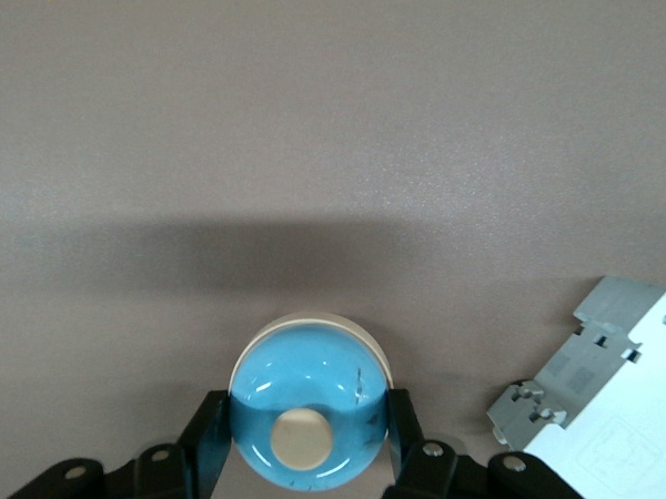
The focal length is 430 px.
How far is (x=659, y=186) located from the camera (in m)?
0.161

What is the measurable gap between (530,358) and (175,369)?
14.3 centimetres

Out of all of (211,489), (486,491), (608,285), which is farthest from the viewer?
(608,285)

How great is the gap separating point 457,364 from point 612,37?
137mm

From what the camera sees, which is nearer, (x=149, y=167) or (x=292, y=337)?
(x=292, y=337)

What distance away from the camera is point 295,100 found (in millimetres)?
167

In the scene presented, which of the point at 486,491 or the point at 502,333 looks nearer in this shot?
the point at 486,491

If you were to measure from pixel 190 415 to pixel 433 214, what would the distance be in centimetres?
12.9

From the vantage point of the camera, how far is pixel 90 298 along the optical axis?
176mm

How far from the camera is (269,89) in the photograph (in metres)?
0.167

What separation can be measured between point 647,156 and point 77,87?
22.4 centimetres

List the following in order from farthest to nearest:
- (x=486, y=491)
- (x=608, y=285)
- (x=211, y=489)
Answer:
(x=608, y=285)
(x=211, y=489)
(x=486, y=491)

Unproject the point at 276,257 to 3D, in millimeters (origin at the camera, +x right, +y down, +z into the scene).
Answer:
(-22, 3, 171)

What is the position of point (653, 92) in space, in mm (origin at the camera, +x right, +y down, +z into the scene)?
(120, -59, 159)

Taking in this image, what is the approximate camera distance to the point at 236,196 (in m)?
0.171

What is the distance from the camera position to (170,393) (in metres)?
0.177

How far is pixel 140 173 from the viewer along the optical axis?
17.2 cm

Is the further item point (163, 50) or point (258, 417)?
point (163, 50)

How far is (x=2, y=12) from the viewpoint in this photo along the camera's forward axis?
17.1 centimetres

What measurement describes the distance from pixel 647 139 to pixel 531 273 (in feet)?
0.217

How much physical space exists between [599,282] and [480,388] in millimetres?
62

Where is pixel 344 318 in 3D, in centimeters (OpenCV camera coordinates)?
(0.5, 2.7, 16.8)

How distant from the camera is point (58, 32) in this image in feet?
0.560
